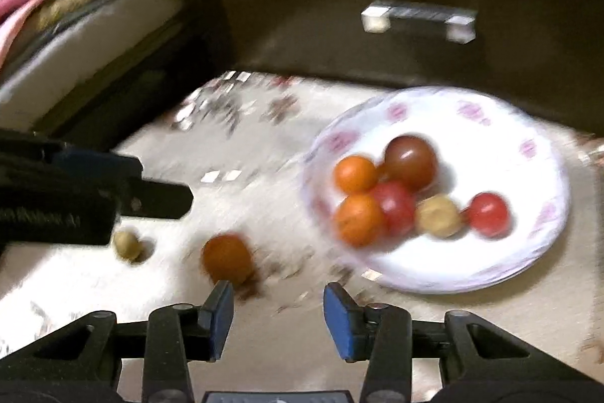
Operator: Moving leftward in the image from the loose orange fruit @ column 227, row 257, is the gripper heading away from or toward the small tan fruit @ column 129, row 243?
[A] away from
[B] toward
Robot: [B]
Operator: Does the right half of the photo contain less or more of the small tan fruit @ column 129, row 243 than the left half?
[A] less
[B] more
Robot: [A]
